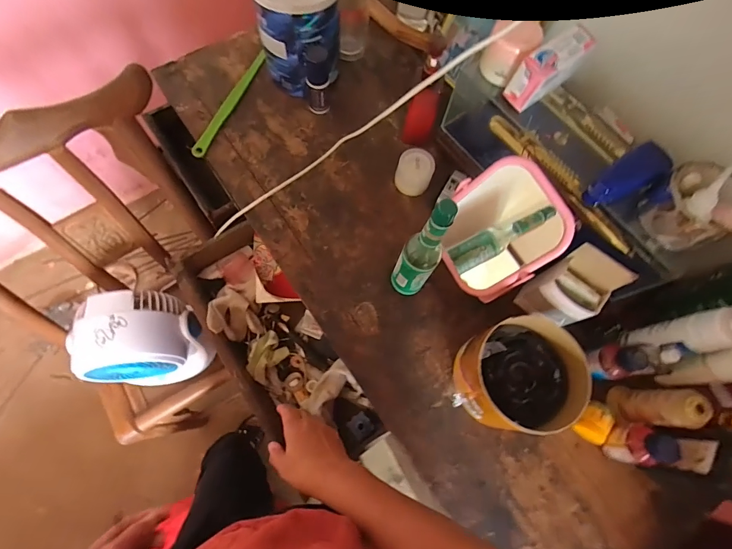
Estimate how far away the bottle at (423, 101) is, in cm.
58.5
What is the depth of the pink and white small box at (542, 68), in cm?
47.4
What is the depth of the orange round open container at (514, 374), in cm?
50.1
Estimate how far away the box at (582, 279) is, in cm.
52.3
